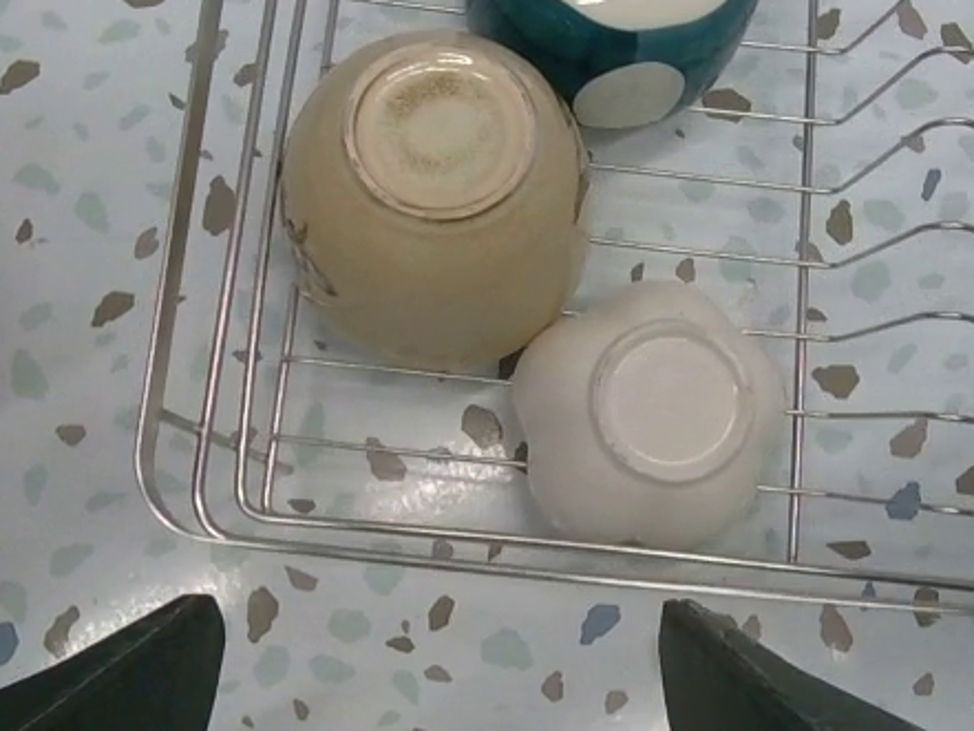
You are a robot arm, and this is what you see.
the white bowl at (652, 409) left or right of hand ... right
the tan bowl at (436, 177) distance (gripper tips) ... 6.3 inches
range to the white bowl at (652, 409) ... 10.9 inches
